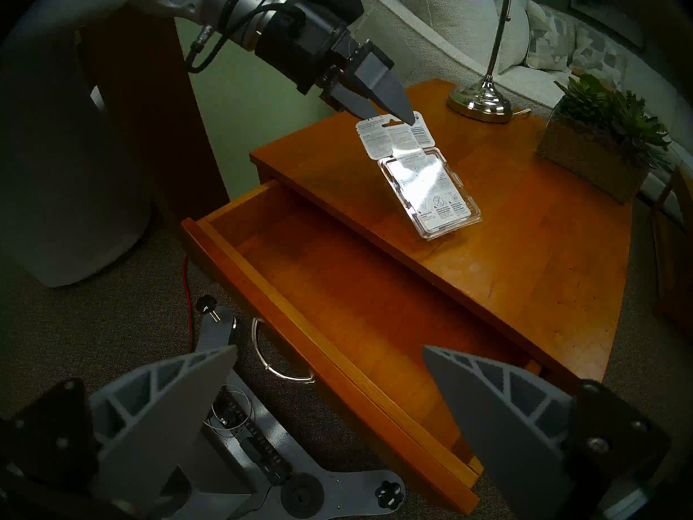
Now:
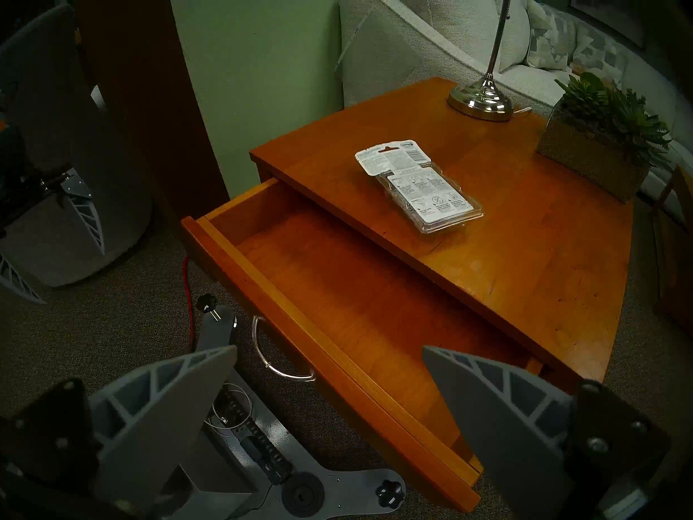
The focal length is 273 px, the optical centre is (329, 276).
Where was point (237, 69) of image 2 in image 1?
[236, 70]
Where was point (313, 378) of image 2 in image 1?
[313, 379]
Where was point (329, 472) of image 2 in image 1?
[328, 474]
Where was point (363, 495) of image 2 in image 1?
[362, 496]
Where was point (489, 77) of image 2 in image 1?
[489, 78]
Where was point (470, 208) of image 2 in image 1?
[469, 213]
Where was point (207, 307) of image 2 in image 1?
[206, 308]
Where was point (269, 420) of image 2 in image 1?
[268, 422]
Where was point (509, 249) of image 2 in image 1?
[508, 251]
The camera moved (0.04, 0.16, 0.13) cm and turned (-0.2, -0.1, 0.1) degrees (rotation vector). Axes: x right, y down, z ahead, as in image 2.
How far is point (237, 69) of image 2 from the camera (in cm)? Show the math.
Same point in image 1: (236, 70)
Lens distortion: too large to triangulate
Estimated depth ~ 67.6 cm
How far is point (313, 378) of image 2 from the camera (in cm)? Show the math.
Same point in image 1: (313, 379)
Lens distortion: small
Without the rotation = (313, 379) rotated by (0.2, 0.1, -0.1) degrees = (314, 378)
Disparity in x = 314 - 313 = 1 px, too small to triangulate
Estimated depth ~ 27.9 cm
